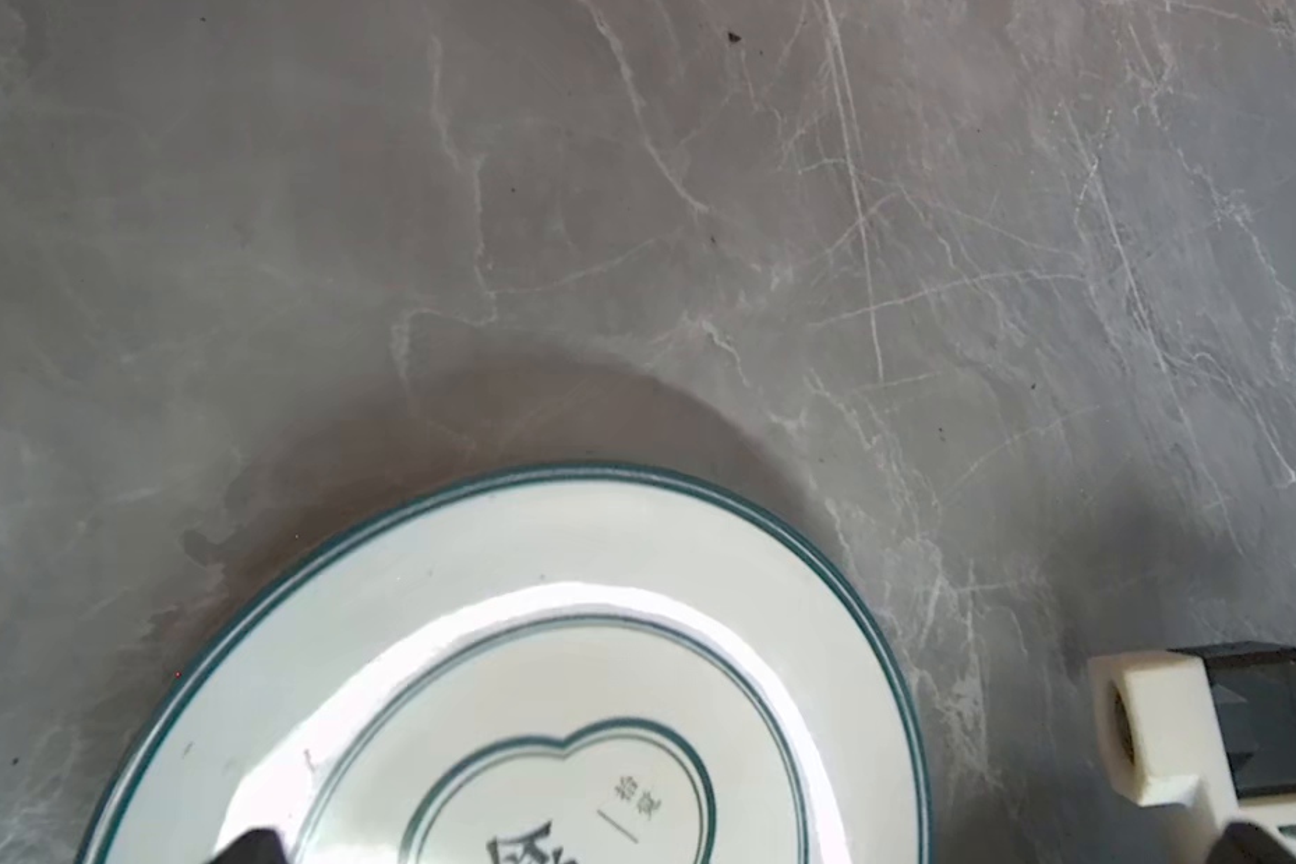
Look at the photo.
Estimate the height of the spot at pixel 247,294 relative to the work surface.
Its height is 0 mm.
